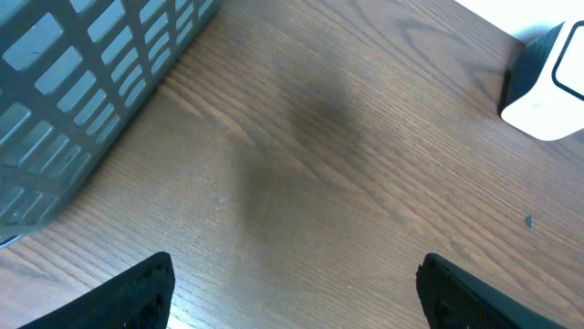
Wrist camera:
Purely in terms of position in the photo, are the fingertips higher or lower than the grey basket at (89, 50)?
Lower
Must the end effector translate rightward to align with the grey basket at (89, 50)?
No
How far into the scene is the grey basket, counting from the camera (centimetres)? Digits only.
15.6
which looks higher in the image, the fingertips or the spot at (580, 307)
The fingertips
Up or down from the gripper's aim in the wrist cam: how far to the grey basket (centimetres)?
5.8 up
